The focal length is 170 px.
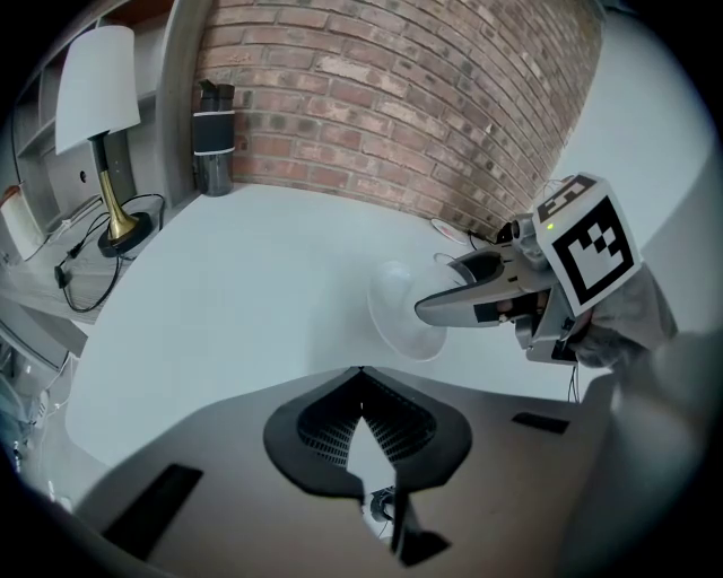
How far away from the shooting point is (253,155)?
0.335 meters

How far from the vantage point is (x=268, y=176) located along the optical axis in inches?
15.30

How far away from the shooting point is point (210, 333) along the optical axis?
0.429 ft

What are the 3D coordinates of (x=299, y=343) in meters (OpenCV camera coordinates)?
(-0.061, 0.056, 0.159)

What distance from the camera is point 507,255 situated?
0.448 feet

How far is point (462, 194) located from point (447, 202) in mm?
68

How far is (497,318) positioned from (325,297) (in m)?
0.181

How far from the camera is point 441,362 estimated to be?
0.193 m

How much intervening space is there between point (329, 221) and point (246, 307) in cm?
25.1

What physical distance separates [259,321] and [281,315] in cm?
2.4

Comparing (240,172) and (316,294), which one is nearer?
(316,294)

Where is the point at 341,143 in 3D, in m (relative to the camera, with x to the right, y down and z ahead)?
(-0.051, -0.378, 0.369)

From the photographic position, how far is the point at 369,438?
0.116 metres

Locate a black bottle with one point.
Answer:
[210,138]

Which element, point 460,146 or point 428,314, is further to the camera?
point 460,146

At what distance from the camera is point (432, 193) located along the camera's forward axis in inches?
20.59

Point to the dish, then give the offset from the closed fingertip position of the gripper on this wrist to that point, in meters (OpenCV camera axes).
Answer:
[395, 314], offset (0.038, -0.018, 0.109)

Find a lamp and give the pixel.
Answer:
[104,123]

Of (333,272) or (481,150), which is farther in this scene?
(481,150)

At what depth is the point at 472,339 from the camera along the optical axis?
241mm
